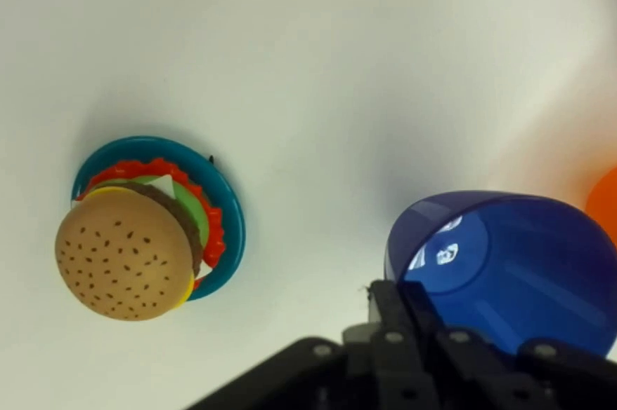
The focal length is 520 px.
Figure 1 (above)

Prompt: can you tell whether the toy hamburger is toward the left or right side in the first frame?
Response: left

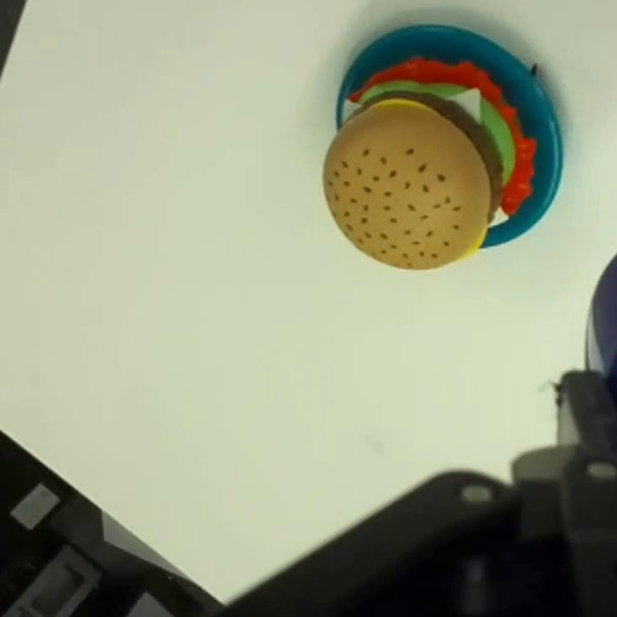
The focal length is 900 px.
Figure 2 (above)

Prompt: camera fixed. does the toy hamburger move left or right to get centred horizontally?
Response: left

